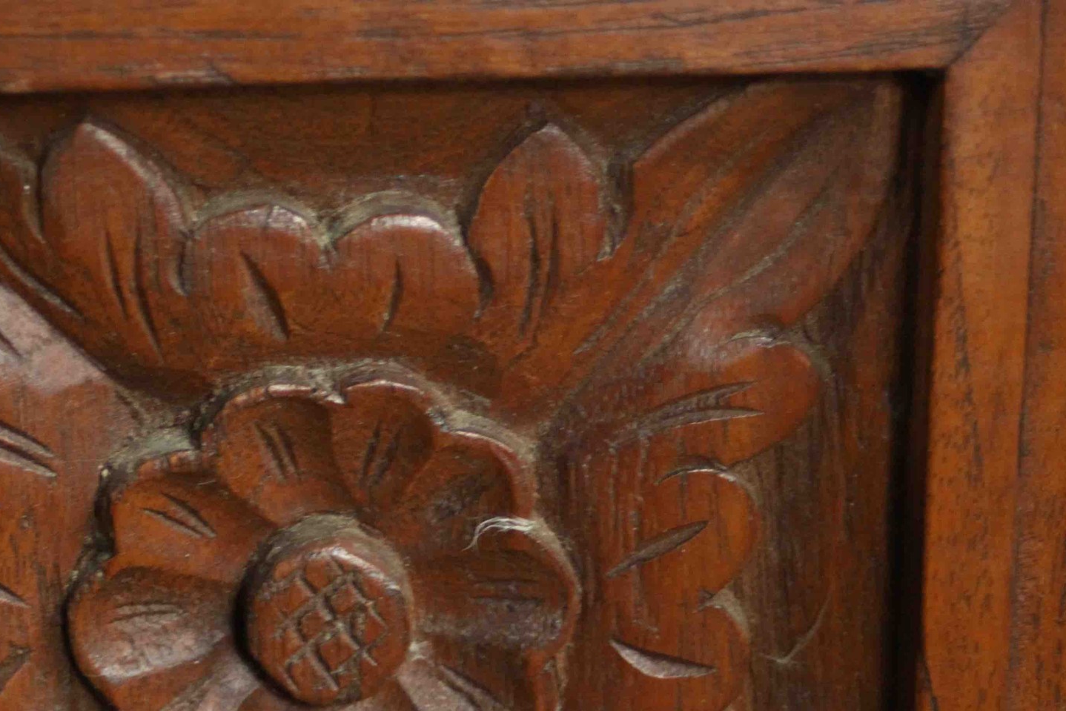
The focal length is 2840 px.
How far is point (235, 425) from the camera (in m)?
0.423
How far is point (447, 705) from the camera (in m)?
0.437
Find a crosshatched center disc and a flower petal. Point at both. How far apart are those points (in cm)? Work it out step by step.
Crosshatched center disc: at (327, 612), depth ~ 42.7 cm
Flower petal: at (182, 521), depth ~ 42.9 cm
Gap across the image ~ 2.6 cm
Depth gap = 42.9 - 42.7 = 0.2 cm
Straight-line distance = sqrt(gap across the image**2 + depth gap**2) = sqrt(2.6**2 + 0.2**2) = 2.6 cm
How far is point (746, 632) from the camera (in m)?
0.432
